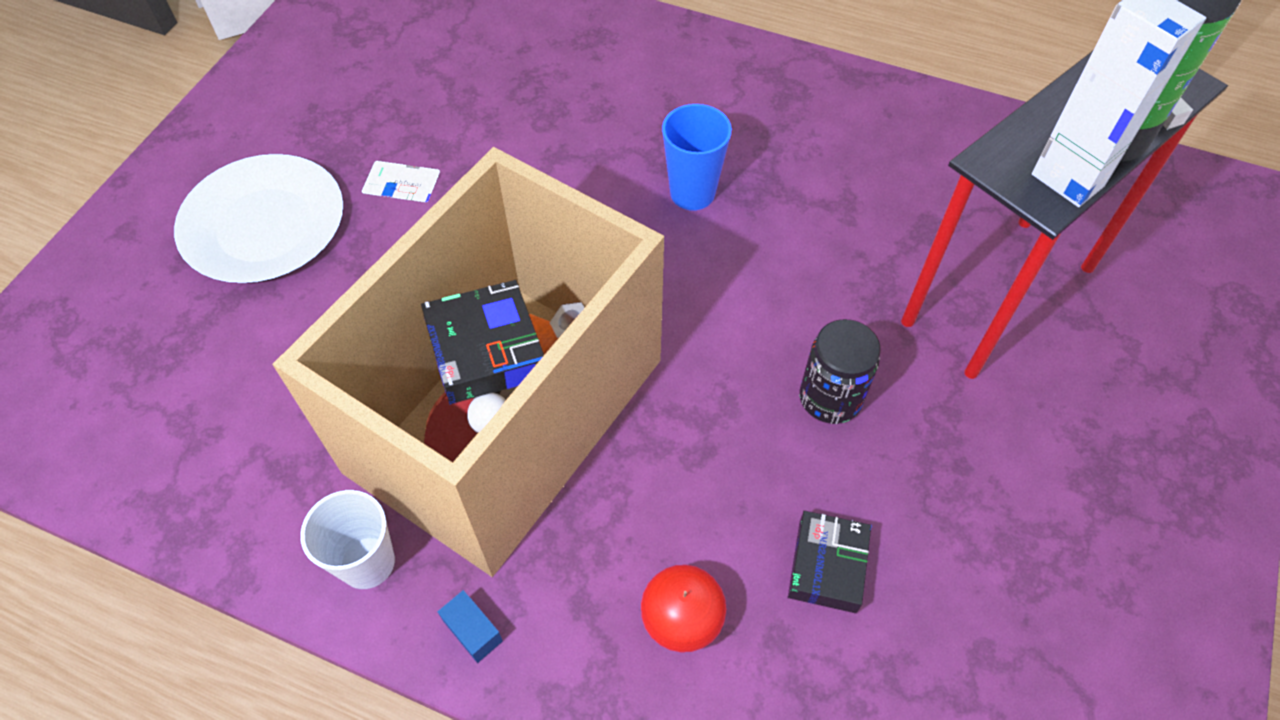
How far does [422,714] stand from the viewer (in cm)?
146.0

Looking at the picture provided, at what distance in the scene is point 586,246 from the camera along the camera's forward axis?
953 millimetres

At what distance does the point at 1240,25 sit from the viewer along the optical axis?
226.2cm

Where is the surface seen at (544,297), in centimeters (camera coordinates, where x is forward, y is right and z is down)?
(109.3, -10.8, -7.1)

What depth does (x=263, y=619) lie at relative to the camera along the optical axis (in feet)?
3.03

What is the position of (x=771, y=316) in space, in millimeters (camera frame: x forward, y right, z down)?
(1104, 151, -50)

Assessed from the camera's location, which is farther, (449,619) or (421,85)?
(421,85)

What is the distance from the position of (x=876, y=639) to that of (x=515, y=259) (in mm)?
544

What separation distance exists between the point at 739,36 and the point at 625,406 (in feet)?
2.00

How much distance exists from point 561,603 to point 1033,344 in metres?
0.60

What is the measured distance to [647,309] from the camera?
94.8 centimetres

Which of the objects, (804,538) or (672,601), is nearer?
(672,601)

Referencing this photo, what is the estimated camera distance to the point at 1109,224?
42.11 inches

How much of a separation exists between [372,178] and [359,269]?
5.59 inches

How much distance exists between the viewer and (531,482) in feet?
2.97

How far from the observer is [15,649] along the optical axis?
4.963ft

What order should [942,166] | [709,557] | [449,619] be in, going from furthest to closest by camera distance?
[942,166], [709,557], [449,619]
